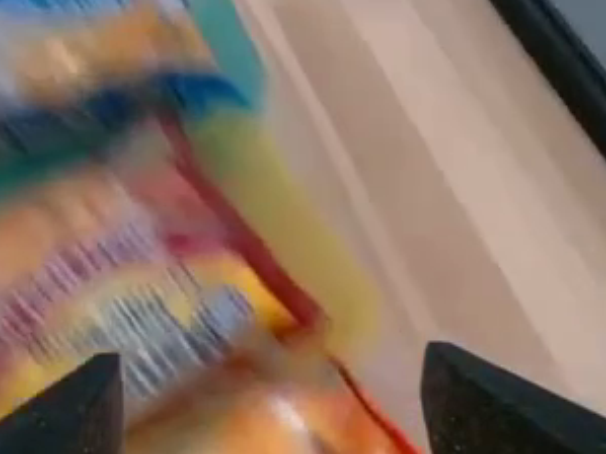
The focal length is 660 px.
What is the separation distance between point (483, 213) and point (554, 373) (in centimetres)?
9.3

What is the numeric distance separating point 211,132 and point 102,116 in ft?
0.17

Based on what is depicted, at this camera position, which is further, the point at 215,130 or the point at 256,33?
the point at 256,33

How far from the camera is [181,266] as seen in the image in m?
0.24

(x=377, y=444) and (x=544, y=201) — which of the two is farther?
(x=544, y=201)

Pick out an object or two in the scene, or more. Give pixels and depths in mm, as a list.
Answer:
- blue-yellow packet [45, 13]: 266 mm

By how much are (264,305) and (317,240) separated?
0.338 feet

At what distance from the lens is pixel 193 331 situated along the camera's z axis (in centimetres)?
23.6

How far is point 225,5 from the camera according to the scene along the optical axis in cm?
32.7

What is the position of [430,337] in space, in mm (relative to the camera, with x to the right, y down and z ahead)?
(62, 55, 336)

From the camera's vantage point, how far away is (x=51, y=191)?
0.799 ft

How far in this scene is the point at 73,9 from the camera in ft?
0.89

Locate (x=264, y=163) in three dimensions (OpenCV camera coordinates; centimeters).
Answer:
(-2.1, -3.3, 34.5)

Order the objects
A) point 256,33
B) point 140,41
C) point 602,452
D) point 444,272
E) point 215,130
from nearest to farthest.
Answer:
point 602,452, point 140,41, point 215,130, point 444,272, point 256,33

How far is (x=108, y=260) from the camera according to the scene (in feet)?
0.78

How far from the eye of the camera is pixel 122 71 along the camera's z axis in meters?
0.27

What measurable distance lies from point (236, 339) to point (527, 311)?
0.590 ft

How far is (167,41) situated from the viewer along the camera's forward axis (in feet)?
0.92
